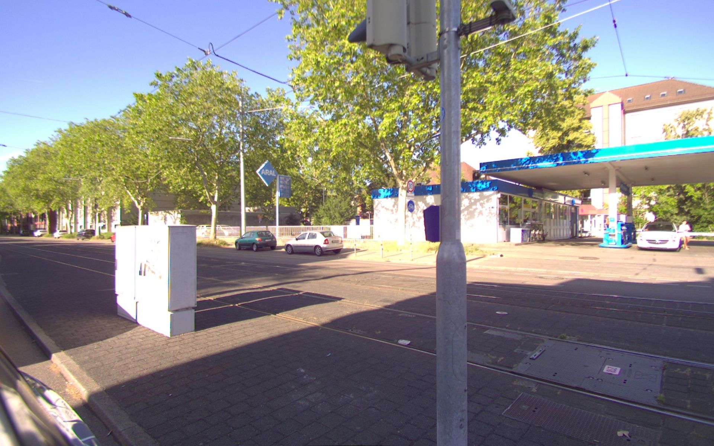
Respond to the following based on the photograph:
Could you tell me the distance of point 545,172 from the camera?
2325 centimetres

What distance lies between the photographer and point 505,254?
60.7ft

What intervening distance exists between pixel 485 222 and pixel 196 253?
21.0 meters

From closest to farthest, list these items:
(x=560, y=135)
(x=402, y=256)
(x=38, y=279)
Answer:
1. (x=38, y=279)
2. (x=402, y=256)
3. (x=560, y=135)

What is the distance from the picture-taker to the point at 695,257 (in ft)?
49.7

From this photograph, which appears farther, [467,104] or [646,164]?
[646,164]

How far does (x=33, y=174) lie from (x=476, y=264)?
237 feet

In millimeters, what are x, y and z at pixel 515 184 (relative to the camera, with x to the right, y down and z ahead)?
(11044, -2425, 25032)

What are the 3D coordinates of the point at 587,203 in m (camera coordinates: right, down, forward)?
(35.01, -2.64, 54.93)

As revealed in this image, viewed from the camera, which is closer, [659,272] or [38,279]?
[38,279]

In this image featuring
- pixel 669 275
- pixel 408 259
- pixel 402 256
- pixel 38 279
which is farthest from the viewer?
pixel 402 256

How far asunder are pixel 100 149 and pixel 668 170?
155 feet

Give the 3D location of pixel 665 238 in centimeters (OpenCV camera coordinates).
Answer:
(1550, 82, 1832)

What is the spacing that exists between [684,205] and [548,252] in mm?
40154

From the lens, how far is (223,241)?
36253 mm

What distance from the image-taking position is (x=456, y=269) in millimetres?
13794

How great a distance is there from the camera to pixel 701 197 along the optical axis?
41.0 metres

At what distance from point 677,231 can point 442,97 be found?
2306 cm

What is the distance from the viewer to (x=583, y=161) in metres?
19.5

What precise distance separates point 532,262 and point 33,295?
52.6 ft

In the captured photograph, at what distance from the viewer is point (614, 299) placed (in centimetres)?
696

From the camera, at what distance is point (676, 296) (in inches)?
282

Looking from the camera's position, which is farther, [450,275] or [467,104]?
[450,275]
